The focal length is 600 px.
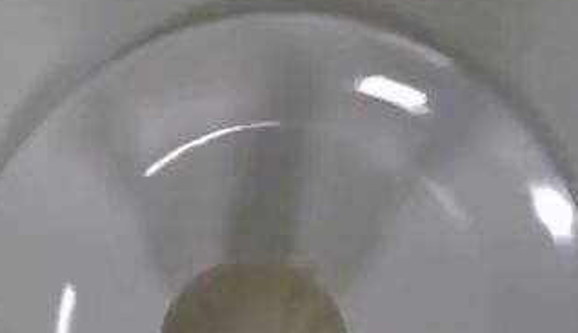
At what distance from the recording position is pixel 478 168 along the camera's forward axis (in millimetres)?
316

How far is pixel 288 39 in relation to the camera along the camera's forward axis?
0.937ft

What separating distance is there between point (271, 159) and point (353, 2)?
0.091m

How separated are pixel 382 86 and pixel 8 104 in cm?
18.2

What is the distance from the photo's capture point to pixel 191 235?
29.1 centimetres

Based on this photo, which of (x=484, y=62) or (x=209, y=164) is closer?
(x=209, y=164)

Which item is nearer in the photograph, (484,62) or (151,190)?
(151,190)

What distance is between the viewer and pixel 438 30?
0.325 meters

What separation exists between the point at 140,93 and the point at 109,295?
0.324ft

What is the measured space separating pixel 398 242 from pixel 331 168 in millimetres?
53

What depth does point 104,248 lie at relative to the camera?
0.918ft

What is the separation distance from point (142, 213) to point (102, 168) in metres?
0.029

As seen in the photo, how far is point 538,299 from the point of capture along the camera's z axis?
0.323 m

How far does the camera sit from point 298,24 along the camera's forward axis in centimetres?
28.5

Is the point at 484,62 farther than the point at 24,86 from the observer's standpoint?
Yes

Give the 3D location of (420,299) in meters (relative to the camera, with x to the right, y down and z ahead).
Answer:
(0.069, 0.070, 0.316)

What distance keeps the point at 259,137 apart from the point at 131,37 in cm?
8.0

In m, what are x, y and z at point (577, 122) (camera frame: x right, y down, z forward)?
(0.154, -0.022, 0.340)

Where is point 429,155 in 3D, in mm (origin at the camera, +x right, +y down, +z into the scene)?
(70, -5, 313)

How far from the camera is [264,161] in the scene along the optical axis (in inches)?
11.72

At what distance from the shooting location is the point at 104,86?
0.267m
